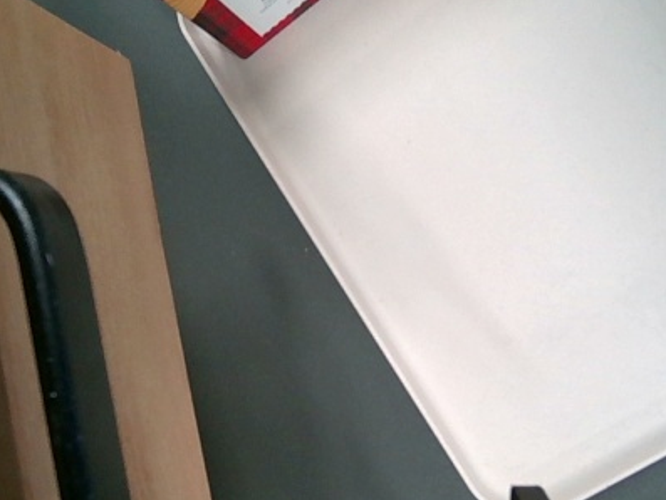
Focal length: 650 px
closer: the handle bar at pixel (61, 326) or the spot at (46, 487): the handle bar at pixel (61, 326)
the spot at (259, 57) depth estimate: 39.9 centimetres
camera range to the spot at (234, 430): 40.5 centimetres
distance camera to the spot at (306, 468): 39.3 centimetres
